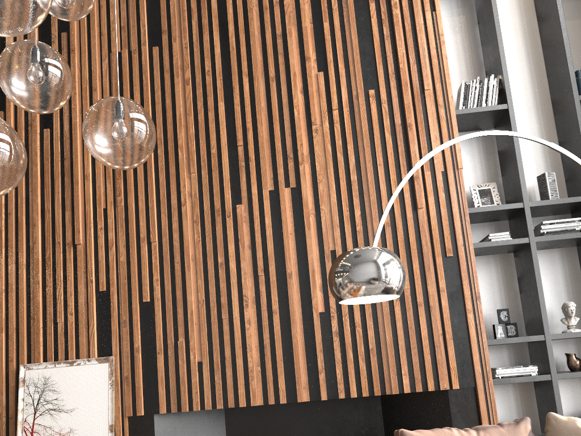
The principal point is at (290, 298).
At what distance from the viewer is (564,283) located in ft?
13.3

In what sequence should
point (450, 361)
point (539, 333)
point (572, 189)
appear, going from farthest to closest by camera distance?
point (572, 189), point (539, 333), point (450, 361)

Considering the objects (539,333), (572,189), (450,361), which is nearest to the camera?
(450,361)

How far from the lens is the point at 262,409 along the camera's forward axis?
13.3 feet

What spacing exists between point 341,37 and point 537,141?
207 centimetres

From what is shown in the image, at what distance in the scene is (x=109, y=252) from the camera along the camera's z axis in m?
3.83

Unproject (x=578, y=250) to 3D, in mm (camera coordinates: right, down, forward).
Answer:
(2351, -398, 4054)

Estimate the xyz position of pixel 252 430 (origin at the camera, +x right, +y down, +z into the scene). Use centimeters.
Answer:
(-31, 106, 403)

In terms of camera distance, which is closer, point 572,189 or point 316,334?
point 316,334

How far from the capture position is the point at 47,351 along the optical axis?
376 cm

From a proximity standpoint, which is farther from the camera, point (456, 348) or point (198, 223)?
point (198, 223)

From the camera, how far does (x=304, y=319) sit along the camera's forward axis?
12.0 ft

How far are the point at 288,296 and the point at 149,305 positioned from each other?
106 centimetres

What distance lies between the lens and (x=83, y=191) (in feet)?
12.9

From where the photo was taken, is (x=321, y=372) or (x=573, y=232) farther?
(x=573, y=232)

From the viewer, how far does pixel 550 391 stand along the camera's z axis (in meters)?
3.68

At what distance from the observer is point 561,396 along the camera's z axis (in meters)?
3.93

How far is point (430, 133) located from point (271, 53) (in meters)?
1.41

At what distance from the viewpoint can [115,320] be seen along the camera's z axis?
3751mm

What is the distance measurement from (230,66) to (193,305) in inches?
76.8

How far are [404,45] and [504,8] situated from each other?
1.26m

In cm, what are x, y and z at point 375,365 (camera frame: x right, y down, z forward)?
(61, 48, 356)

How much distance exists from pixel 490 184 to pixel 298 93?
173cm
